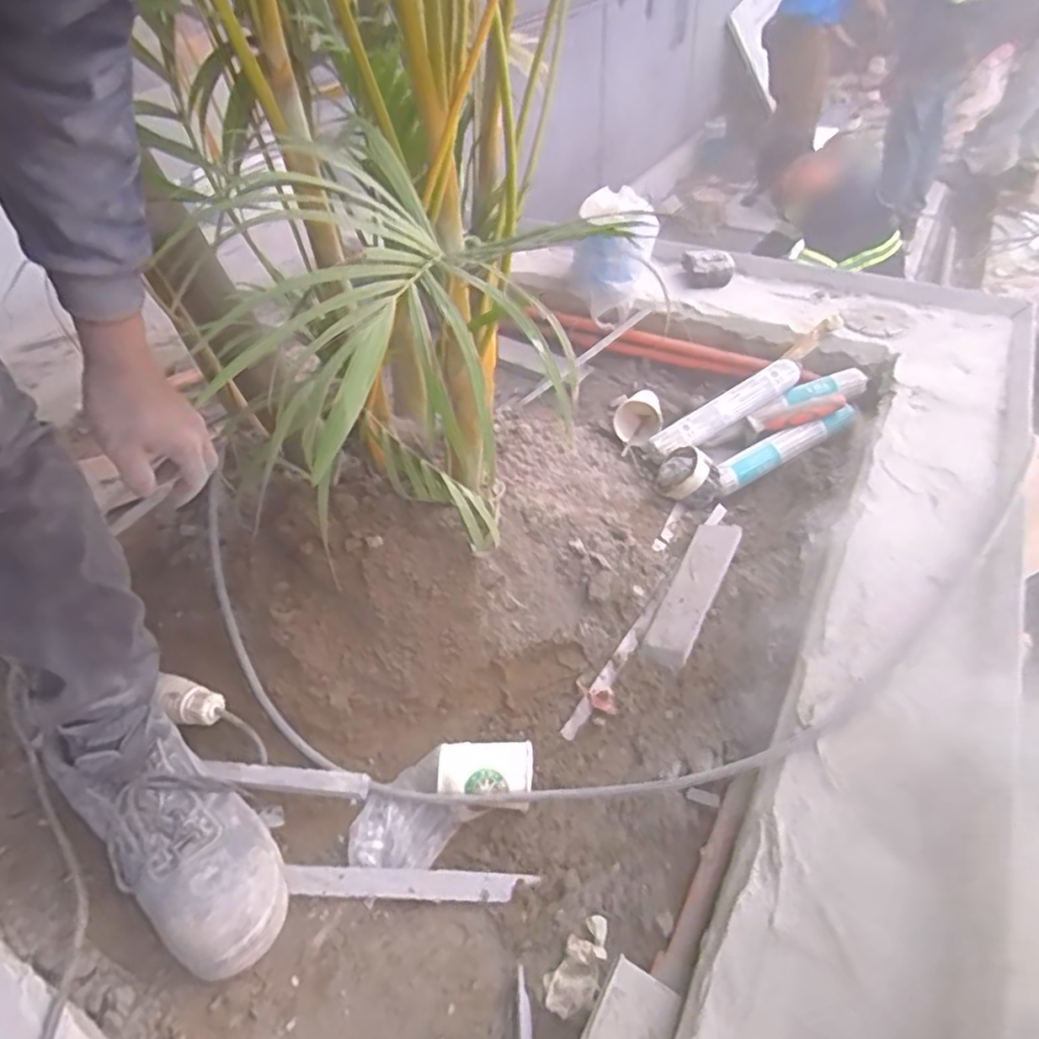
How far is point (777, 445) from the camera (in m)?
1.016
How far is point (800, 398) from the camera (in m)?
1.035
